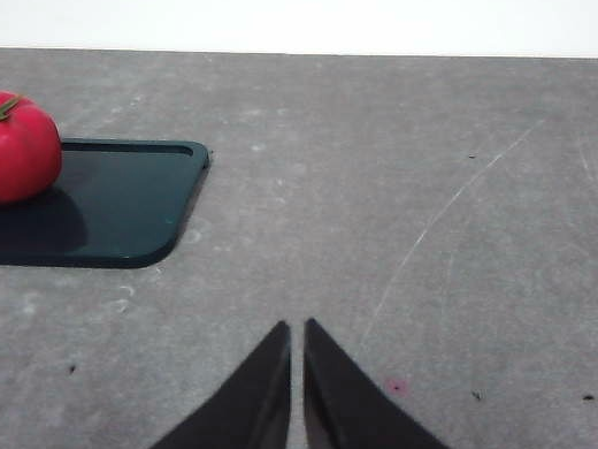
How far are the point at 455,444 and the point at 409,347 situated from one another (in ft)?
0.181

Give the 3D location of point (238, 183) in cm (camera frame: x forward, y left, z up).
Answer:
(40.6, 4.8, 3.2)

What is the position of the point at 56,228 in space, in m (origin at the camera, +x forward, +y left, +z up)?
(0.348, 0.162, -0.003)

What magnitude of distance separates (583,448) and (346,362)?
18.4 centimetres

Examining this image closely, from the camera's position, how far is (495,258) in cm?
33.3

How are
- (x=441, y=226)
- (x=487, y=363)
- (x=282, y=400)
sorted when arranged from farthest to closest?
1. (x=441, y=226)
2. (x=487, y=363)
3. (x=282, y=400)

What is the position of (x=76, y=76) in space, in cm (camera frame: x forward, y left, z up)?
(59.6, 25.7, 17.1)

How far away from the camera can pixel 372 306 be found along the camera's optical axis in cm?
29.6

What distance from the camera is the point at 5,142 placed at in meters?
0.335

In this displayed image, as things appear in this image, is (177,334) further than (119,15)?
No

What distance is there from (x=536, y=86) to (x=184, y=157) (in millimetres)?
412

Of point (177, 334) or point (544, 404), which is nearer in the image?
point (544, 404)

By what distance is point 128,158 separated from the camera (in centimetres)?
43.2

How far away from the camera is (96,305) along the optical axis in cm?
29.4

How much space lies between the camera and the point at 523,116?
52.2 centimetres

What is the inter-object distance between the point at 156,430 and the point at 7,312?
0.121 m

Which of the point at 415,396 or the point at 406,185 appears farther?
the point at 406,185

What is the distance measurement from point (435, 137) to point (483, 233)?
150 millimetres

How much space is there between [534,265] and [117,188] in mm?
296

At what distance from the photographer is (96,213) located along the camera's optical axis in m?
0.363

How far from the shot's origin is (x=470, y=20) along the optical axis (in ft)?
2.158

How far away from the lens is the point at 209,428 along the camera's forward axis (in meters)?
0.078

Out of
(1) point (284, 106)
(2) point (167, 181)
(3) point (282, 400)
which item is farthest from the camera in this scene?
(1) point (284, 106)
